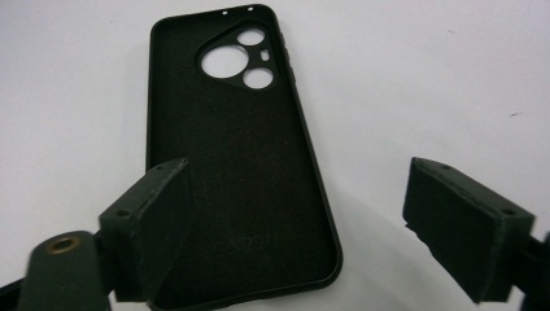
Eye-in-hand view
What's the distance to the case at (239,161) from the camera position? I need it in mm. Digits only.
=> 138
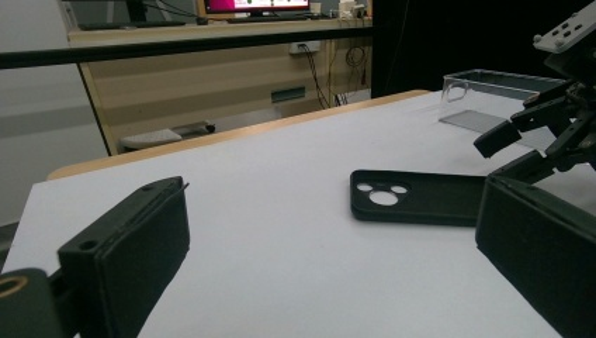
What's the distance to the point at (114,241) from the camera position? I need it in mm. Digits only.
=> 61
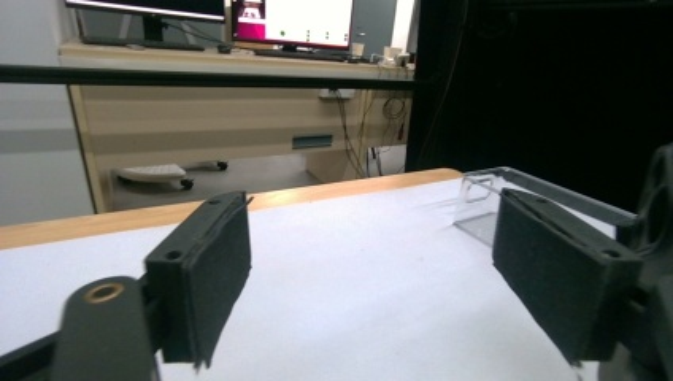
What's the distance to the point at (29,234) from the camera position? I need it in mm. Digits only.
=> 399
